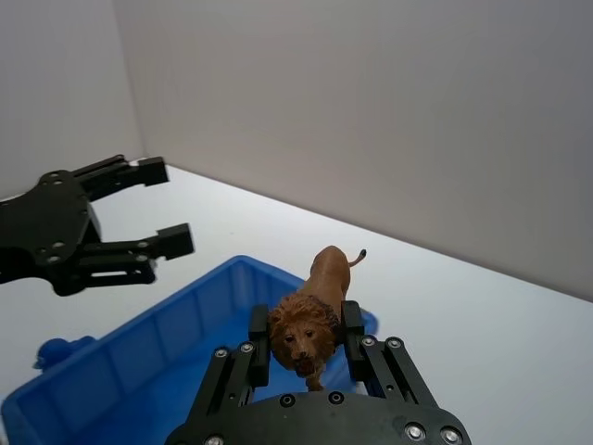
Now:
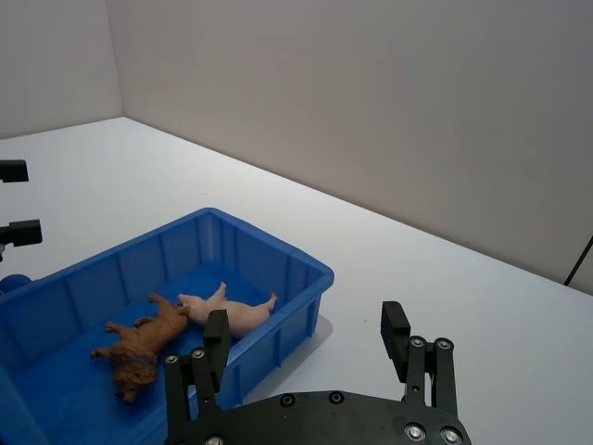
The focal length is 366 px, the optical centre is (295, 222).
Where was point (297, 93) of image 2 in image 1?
[316, 128]
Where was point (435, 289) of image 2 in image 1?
[479, 323]
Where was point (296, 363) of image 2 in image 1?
hidden
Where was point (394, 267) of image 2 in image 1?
[432, 301]
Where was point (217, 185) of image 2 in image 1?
[242, 225]
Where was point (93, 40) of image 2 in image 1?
[112, 91]
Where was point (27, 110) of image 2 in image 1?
[54, 164]
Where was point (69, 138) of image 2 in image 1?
hidden
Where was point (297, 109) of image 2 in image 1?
[317, 144]
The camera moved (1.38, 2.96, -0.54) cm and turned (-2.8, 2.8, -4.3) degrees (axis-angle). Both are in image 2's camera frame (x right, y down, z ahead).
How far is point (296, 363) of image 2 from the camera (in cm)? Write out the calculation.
Match in image 1: hidden, so can't triangulate
Depth ≈ 33.6 cm
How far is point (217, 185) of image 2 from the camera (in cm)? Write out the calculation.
Match in image 1: (242, 225)
Lens distortion: small
With the camera's turn undone = (242, 225) rotated by (2.8, -2.8, 4.3) degrees = (224, 202)
Parallax in y = 202 - 185 = 17 px
Pixels from centre = 202 - 222 = -20 px
Depth = (focal length · move down - pixels from centre · move ahead) / parallax = (366 · 2.96 - (-20) · (-0.54)) / 17 = (1083.36 - 10.8) / 17 = 1072.56 / 17 = 63.1 cm
